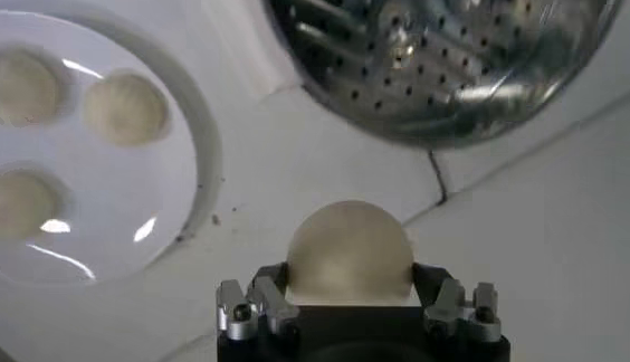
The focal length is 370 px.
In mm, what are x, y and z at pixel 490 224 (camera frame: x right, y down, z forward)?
(288, 70, 587)

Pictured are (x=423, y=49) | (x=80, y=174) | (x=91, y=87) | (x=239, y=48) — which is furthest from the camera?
(x=80, y=174)

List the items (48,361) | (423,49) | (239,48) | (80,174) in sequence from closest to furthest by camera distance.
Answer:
(239,48), (423,49), (80,174), (48,361)

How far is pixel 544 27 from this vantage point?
34.0 cm

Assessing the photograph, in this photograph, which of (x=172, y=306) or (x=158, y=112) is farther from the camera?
(x=172, y=306)

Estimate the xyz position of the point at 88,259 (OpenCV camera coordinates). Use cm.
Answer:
(-29.4, 10.3, 49.3)

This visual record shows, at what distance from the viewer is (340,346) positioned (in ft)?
0.45

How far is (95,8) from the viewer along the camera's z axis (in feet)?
1.36

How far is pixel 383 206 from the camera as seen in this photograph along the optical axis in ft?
1.82

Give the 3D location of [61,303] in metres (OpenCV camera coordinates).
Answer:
(-0.341, 0.165, 0.511)

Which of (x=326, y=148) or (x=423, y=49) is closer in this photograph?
(x=423, y=49)

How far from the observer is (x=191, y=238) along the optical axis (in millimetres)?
516

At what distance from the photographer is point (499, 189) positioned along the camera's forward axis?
568 millimetres

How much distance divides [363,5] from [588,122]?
46.6 cm

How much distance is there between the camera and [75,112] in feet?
1.44

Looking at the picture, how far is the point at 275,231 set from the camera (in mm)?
534

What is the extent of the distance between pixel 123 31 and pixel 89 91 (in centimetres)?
7.6

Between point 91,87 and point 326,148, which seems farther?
point 326,148

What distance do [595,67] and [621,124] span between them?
10.4 centimetres

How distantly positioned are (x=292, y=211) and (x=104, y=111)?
0.26 metres

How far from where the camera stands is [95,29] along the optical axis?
420 millimetres

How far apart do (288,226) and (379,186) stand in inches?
5.67

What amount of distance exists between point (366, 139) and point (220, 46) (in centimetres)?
22.1
